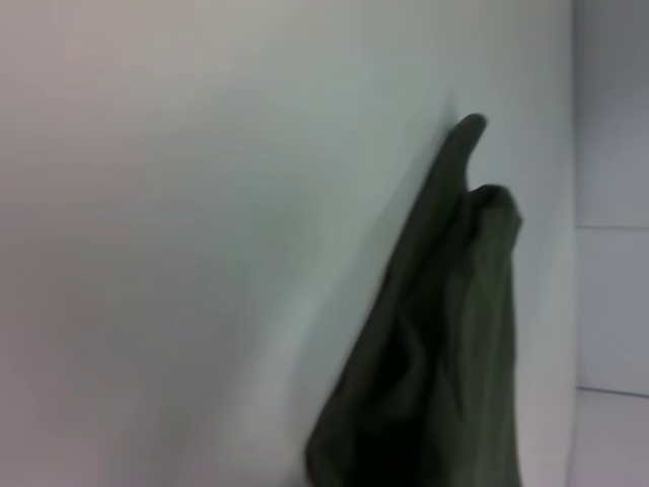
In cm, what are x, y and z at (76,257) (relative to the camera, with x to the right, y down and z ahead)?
(-3.8, 0.2, 9.8)

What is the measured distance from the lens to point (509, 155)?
45.7 cm

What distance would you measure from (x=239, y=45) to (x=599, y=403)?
3.906 feet

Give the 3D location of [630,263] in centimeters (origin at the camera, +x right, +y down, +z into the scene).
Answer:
(49.5, 2.5, 98.7)

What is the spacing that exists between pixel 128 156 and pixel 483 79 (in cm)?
30.3

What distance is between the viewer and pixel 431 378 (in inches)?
8.47

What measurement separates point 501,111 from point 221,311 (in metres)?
0.341

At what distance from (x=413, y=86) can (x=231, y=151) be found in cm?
13.6

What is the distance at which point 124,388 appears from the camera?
0.356 feet

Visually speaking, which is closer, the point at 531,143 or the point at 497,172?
the point at 497,172

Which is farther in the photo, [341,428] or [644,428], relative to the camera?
[644,428]

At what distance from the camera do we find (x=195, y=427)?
0.127 metres

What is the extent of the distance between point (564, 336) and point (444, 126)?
2.290 feet

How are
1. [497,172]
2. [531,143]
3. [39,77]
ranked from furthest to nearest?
1. [531,143]
2. [497,172]
3. [39,77]

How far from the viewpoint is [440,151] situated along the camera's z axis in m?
0.292

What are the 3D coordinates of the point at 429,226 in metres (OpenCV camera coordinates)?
(0.048, -0.009, 0.263)

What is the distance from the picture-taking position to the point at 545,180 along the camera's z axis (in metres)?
0.642

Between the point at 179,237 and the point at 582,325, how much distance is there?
1.098 meters

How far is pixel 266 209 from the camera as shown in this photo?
0.150 m

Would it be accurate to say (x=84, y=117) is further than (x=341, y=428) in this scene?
No

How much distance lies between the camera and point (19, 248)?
8.9 cm

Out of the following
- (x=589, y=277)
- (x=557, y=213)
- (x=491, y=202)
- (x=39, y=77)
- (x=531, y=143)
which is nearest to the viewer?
(x=39, y=77)

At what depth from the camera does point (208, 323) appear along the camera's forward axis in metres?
0.130
